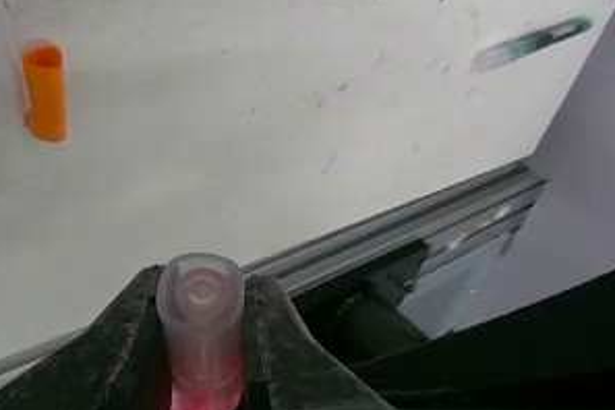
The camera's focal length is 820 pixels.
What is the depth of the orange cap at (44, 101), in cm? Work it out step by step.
True size ~ 3.2 cm
Edges: (40, 42), (47, 141)
Size in pixels = sqrt((47 - 40)**2 + (141 - 42)**2) = 99 px
Depth = focal length * true size / size in pixels = 820 * 3.2 / 99 = 26.5 cm
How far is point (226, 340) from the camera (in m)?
0.12
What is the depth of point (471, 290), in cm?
79.9
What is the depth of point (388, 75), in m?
0.42
